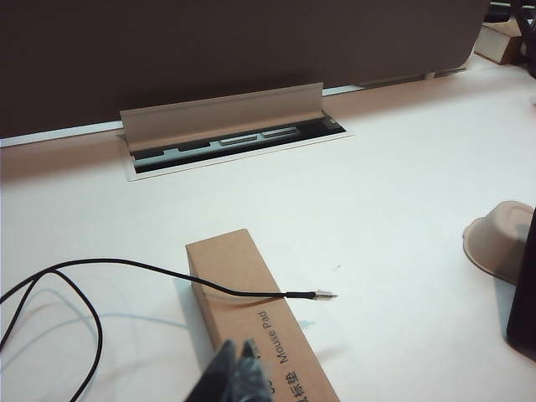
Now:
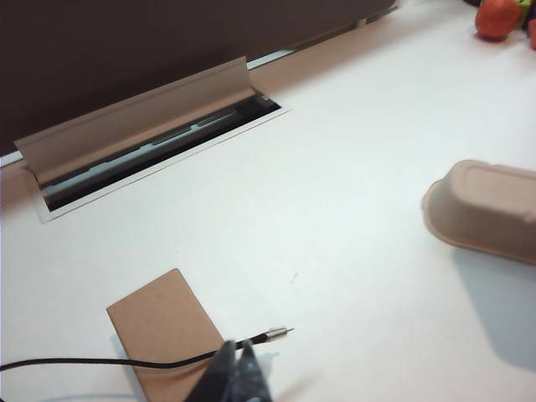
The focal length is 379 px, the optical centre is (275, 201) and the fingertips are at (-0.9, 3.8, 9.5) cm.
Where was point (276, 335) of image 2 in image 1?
[323, 295]
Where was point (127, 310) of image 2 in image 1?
[202, 249]
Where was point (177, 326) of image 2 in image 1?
[242, 268]
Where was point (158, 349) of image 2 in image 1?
[225, 281]
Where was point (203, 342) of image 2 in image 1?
[262, 285]
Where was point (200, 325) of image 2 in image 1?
[261, 272]
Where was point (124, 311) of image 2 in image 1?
[200, 249]
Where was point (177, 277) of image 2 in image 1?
[246, 235]
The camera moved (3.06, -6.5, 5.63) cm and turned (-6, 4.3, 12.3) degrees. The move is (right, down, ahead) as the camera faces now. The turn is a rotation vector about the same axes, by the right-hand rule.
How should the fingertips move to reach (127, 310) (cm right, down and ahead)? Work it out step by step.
Same point in image 1: (202, 249)
Lens distortion: small
Without the rotation = (202, 249) rotated by (6, -4.3, -12.3) degrees = (181, 227)
Parallax in y = 227 − 310 = -83 px
Pixels from centre = 227 − 201 = 26 px
Depth = (focal length × move down − pixels from centre × move ahead) / parallax = (379 × (-6.5) − 26 × 5.63) / (-83) = (-2463.5 − 146.38) / (-83) = -2609.88 / (-83) = 31.4 cm
Right of the camera ≈ -12.1 cm
Down from the camera ≈ 8.9 cm
Offset = (right, down, depth) − fingertips = (-12.1, 8.9, 31.4) − (-0.9, 3.8, 9.5) = (-11.2, 5.1, 21.9) cm
Would closing now pinch that exact spot? no
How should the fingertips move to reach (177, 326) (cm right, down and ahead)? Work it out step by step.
Same point in image 1: (242, 268)
Lens distortion: small
Without the rotation = (242, 268) rotated by (6, -4.3, -12.3) degrees = (225, 237)
Parallax in y = 237 − 326 = -89 px
Pixels from centre = 237 − 201 = 36 px
Depth = (focal length × move down − pixels from centre × move ahead) / parallax = (379 × (-6.5) − 36 × 5.63) / (-89) = (-2463.5 − 202.68) / (-89) = -2666.18 / (-89) = 30.0 cm
Right of the camera ≈ -7.7 cm
Down from the camera ≈ 9.7 cm
Offset = (right, down, depth) − fingertips = (-7.7, 9.7, 30.0) − (-0.9, 3.8, 9.5) = (-6.8, 5.9, 20.5) cm
Would closing now pinch that exact spot? no
